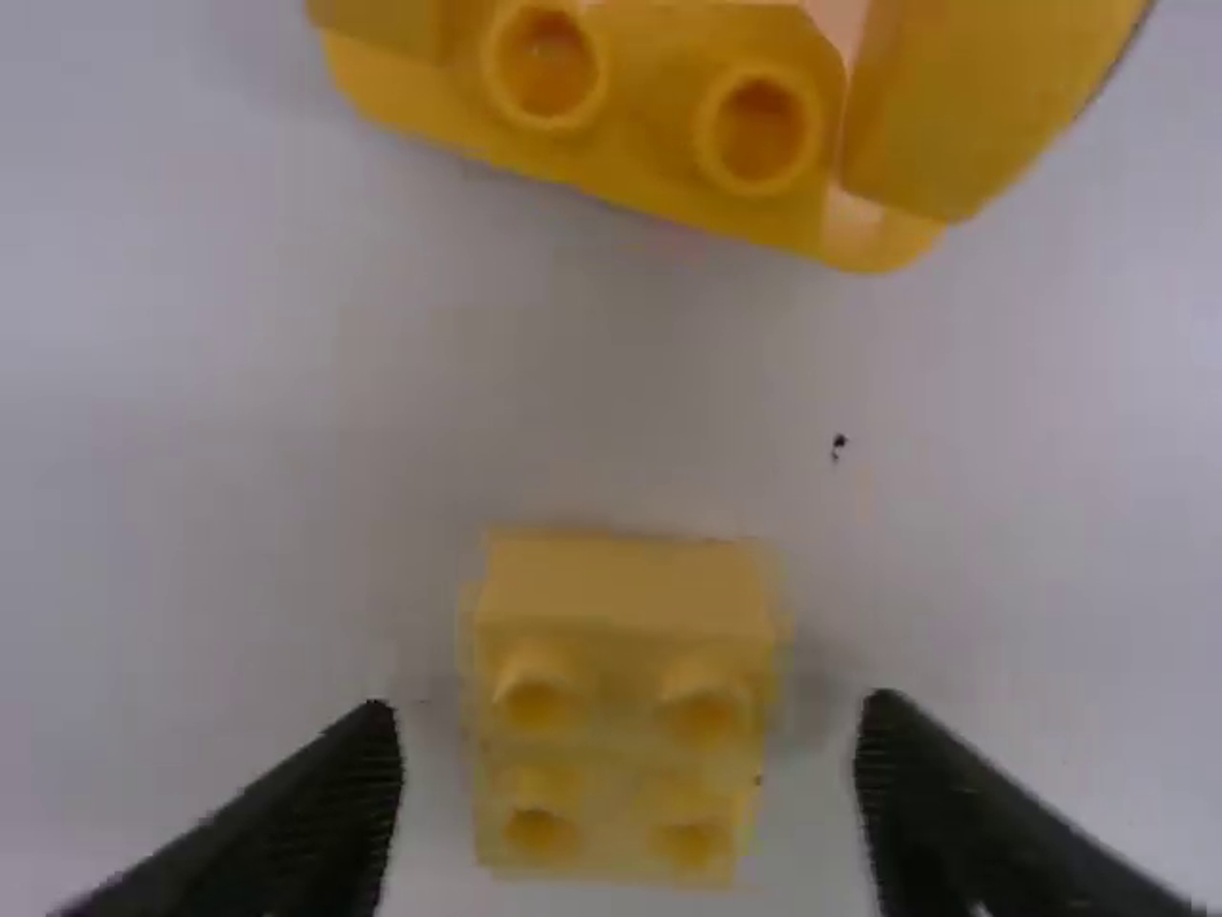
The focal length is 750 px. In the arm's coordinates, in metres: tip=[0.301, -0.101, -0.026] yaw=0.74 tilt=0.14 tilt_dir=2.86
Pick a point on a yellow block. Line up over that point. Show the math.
Yellow block: at (621, 717)
Spot straight below the gripper: (631, 736)
Offset right in the image ≈ 0.000 m
Offset up in the image ≈ 0.013 m
Image right, in the arm's axes = (cos(yaw), sin(yaw)) = (cos(0.74), sin(0.74)) = (0.738, 0.674)
Image up, in the arm's axes = (-sin(yaw), cos(yaw)) = (-0.674, 0.738)
Move = offset right × image right + offset up × image up = 0.000 × (0.738, 0.674) + 0.013 × (-0.674, 0.738) = (-0.009, 0.010) m
Target = tip + move = (0.301, -0.101) + (-0.009, 0.010) = (0.292, -0.091) m
Distance to move = √((-0.009)² + 0.010²) = 0.013 m
Already lined up (within 0.02 m)? 0.013 < 0.02, so yes
